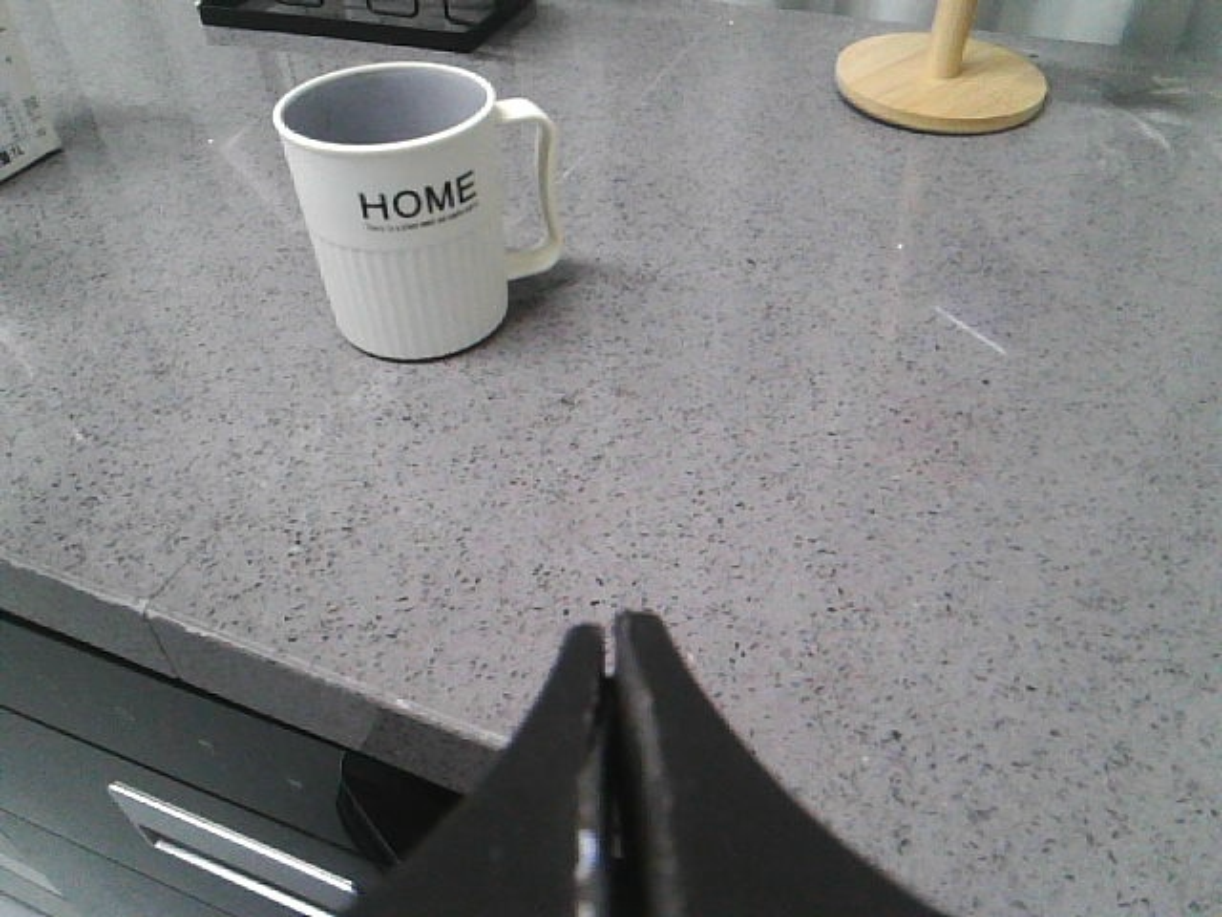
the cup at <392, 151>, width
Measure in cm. 10.6 cm, roughly.
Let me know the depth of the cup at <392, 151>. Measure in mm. I'd estimate 329 mm.
